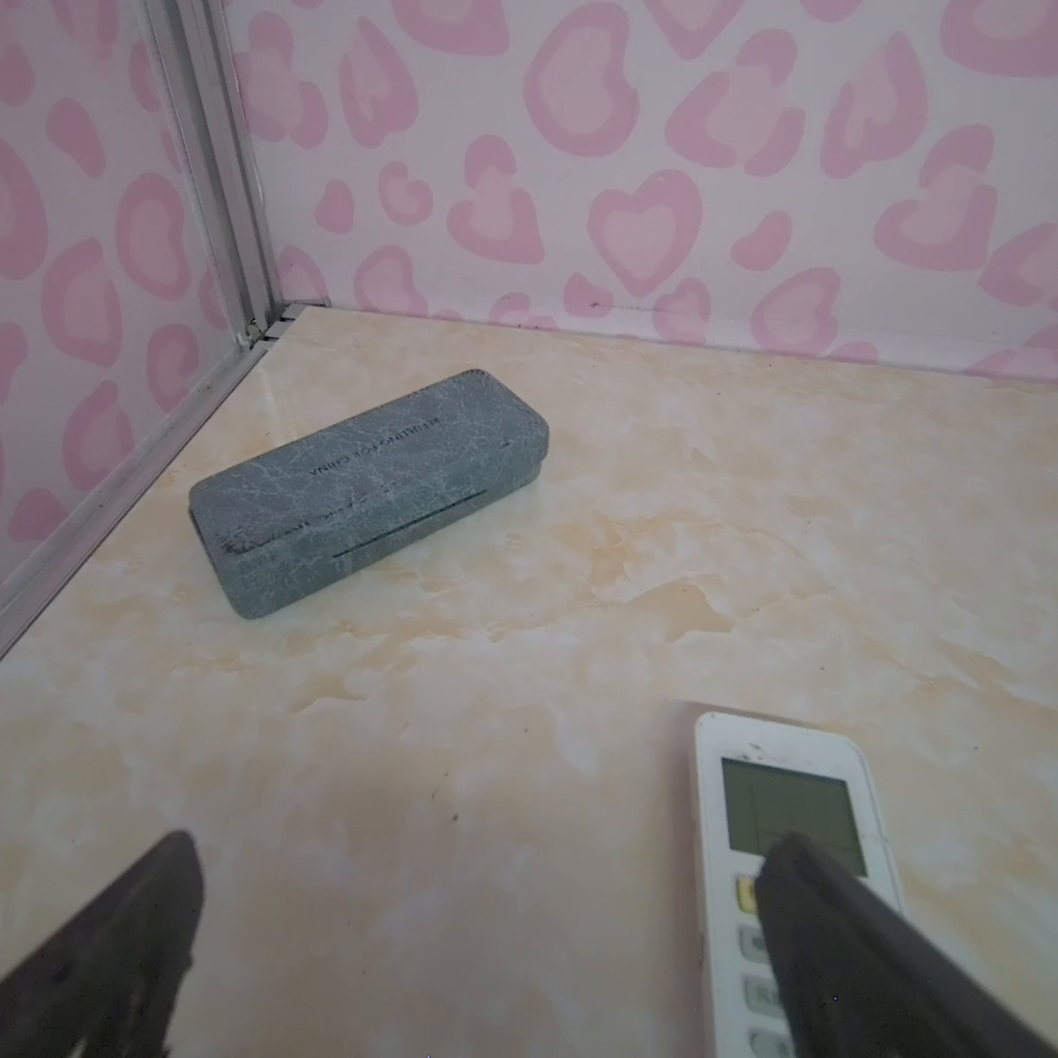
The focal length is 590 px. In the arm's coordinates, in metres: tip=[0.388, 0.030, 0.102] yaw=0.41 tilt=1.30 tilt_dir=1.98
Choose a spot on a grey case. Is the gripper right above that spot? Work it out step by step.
Grey case: pixel (371, 490)
Going straight down, the gripper lands at: (468, 1013)
Offset right in the picture: about -0.043 m
Offset up in the picture: about 0.160 m
Picture right, in the arm's axes = (cos(yaw), sin(yaw)) = (cos(0.41), sin(0.41)) = (0.917, 0.399)
Picture up, in the arm's axes = (-sin(yaw), cos(yaw)) = (-0.399, 0.917)
Move = offset right * picture right + offset up * picture up = -0.043 * (0.917, 0.399) + 0.160 * (-0.399, 0.917) = (-0.103, 0.130) m
Goal = tip + move = (0.388, 0.030) + (-0.103, 0.130) = (0.285, 0.160) m
Distance to move = sqrt((-0.103)^2 + 0.130^2) = 0.166 m
Lined up (within 0.02 m)? 0.166 >= 0.02, so no
